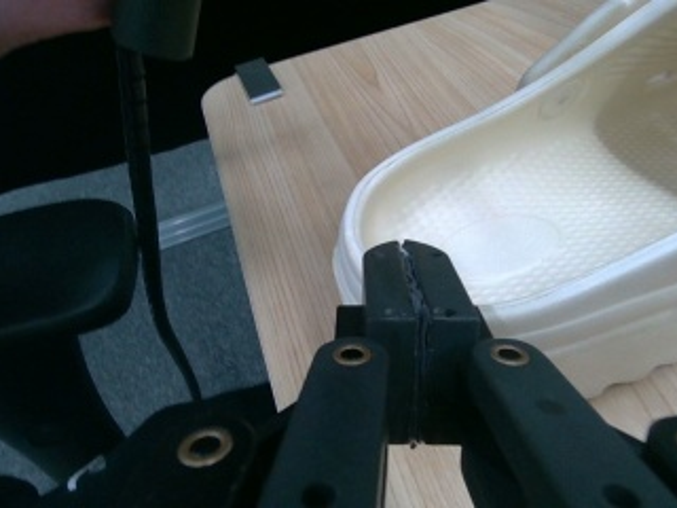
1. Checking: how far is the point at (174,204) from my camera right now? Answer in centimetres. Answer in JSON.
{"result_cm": 120.8}
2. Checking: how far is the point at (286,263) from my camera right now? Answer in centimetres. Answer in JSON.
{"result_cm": 19.8}
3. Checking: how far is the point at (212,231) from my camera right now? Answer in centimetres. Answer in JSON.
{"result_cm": 111.9}
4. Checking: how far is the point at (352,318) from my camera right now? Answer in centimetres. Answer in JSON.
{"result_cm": 9.0}
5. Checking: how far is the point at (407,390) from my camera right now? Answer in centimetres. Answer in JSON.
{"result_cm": 7.9}
